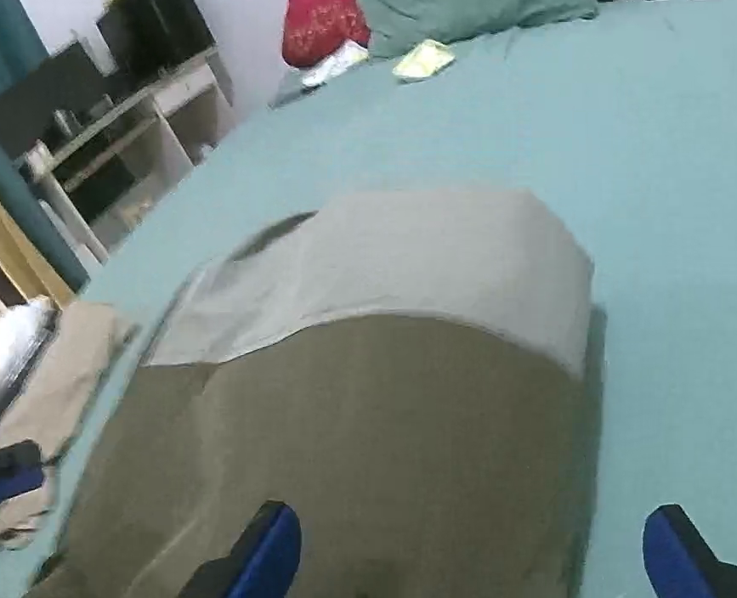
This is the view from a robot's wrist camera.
Camera-wise, the surface at 605,197 or the surface at 701,460, which is closer? the surface at 701,460
Estimate the real-world distance between the surface at 517,482 and the surface at 701,460. No need to be exact. 101 mm
What's the depth of the surface at 701,466 in this frame? No need to be exact. 186 mm
I'd like to know which is nearer the camera: the surface at 451,389 or the surface at 66,375. the surface at 451,389
